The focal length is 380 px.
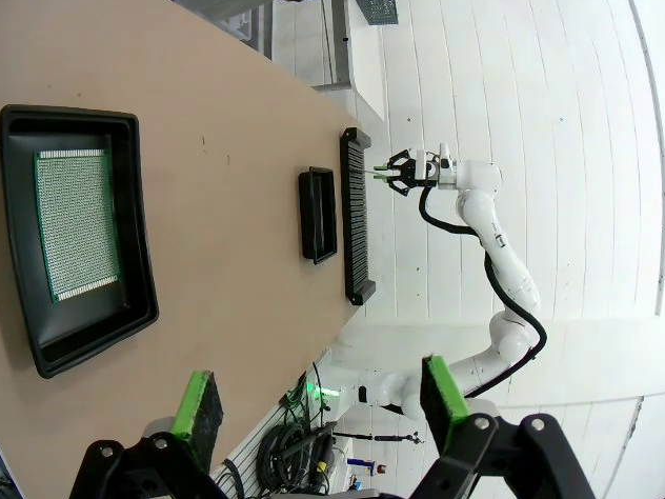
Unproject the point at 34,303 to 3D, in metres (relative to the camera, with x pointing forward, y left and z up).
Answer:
(0.222, 0.223, -0.040)

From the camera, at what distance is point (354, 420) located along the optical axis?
228.7 centimetres

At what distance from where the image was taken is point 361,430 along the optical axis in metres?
2.274

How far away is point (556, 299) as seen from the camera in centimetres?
191.6

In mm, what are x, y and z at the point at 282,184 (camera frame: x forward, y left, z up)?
(658, 87, 113)

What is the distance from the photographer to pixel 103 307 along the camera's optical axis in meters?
0.292

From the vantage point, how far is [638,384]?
5.741ft

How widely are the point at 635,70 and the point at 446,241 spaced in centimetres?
167.1

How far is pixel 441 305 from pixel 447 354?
29.6 cm

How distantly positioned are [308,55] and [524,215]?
5.462ft

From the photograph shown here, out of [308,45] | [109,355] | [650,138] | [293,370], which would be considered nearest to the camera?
[109,355]

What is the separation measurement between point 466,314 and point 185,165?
1.997m

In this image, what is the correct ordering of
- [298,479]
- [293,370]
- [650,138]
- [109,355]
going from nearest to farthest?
[109,355] < [293,370] < [298,479] < [650,138]

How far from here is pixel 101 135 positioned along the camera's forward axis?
28.4cm

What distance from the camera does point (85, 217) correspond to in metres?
0.275

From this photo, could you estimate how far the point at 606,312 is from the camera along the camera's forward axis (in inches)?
71.60

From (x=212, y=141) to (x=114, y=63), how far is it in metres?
0.178

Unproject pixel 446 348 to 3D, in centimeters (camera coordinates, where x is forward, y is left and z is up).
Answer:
(213.1, -67.4, -58.5)

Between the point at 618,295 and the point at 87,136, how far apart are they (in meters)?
2.448

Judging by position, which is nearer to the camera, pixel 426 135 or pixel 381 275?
pixel 426 135

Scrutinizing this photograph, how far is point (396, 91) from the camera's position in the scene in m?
2.091

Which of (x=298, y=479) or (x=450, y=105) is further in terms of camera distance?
(x=450, y=105)

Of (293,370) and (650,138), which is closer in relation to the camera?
(293,370)
